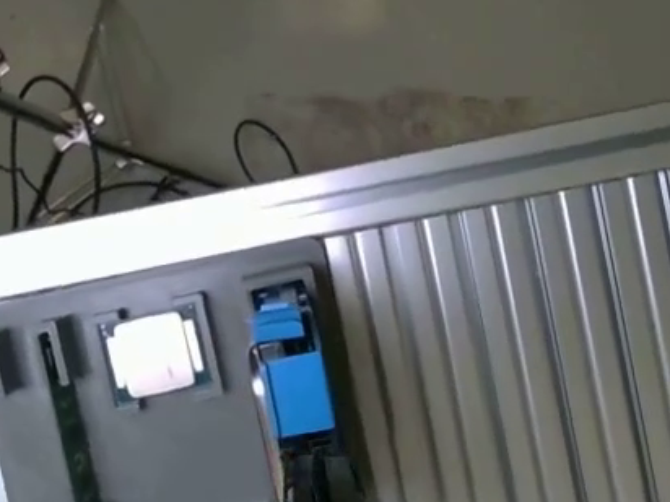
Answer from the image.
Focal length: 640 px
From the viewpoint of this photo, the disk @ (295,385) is 8.3 inches away.
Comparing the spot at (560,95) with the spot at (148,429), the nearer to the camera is the spot at (148,429).
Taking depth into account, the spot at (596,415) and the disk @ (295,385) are 9.7 inches apart.
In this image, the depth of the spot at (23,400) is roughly 13.8 inches.
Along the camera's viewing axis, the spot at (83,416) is 13.9 inches out.
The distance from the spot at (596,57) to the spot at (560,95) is 3.9 inches.
